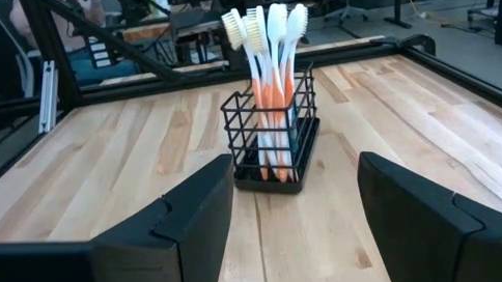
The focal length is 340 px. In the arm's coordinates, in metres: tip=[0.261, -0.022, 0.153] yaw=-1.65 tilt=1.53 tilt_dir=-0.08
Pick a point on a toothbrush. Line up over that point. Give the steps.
Toothbrush: pixel (277, 16)
Spot straight below the gripper: below the image
Offset right in the image ≈ 0.001 m
Offset up in the image ≈ 0.215 m
Image right, in the arm's axes = (cos(yaw), sin(yaw)) = (cos(-1.65), sin(-1.65)) = (-0.079, -0.997)
Image up, in the arm's axes = (-sin(yaw), cos(yaw)) = (0.997, -0.079)
Move = offset right · image right + offset up · image up = 0.001 · (-0.079, -0.997) + 0.215 · (0.997, -0.079) = (0.214, -0.018) m
New position = tip + move = (0.261, -0.022) + (0.214, -0.018) = (0.475, -0.040) m
Distance to move = √(0.214² + (-0.018)²) = 0.215 m
Lined up already (within 0.02 m)? 0.215 ≥ 0.02, so no
